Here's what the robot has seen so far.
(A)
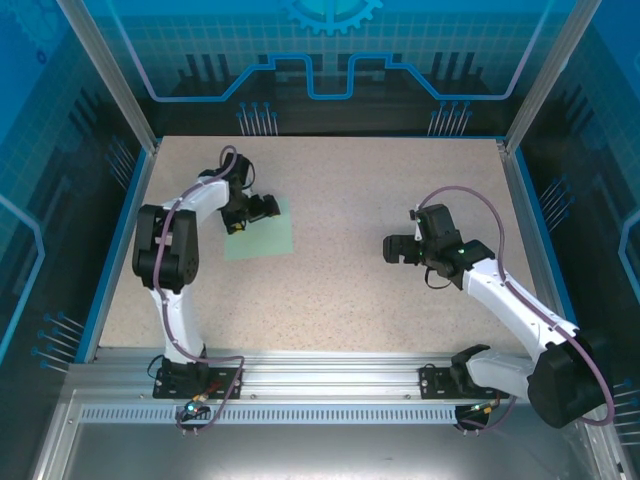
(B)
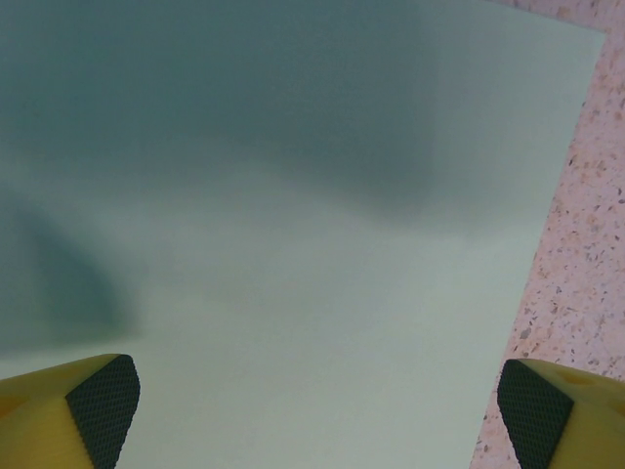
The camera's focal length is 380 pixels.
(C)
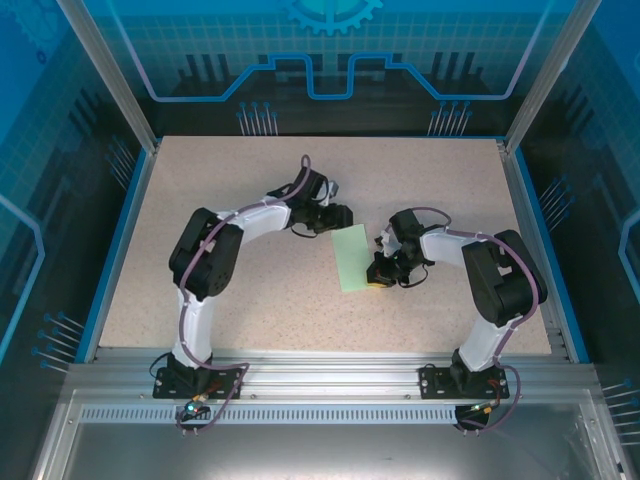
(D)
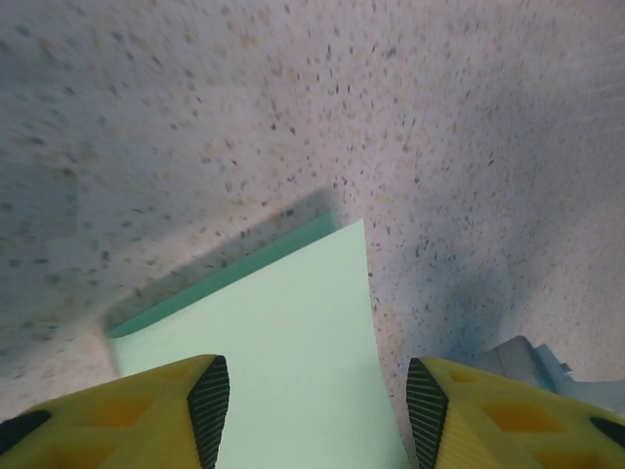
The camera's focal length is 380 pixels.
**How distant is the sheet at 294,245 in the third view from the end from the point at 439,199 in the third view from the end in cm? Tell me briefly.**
About 4.7 cm apart.

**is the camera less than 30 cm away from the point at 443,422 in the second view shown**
Yes.

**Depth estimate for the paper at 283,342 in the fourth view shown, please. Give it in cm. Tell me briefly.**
Maybe 14.8 cm.

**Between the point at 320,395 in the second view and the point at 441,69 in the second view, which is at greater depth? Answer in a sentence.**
That's the point at 320,395 in the second view.

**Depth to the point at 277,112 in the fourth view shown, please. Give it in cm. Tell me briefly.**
14.0 cm, roughly.

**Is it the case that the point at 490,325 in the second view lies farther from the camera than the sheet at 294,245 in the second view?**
Yes.

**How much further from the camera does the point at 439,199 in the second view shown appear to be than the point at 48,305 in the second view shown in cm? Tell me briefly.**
Roughly 2.1 cm.

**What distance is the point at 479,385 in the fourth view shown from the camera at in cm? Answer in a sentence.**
The depth is 7.3 cm.

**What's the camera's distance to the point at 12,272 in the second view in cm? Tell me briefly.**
Depth: 9.2 cm.

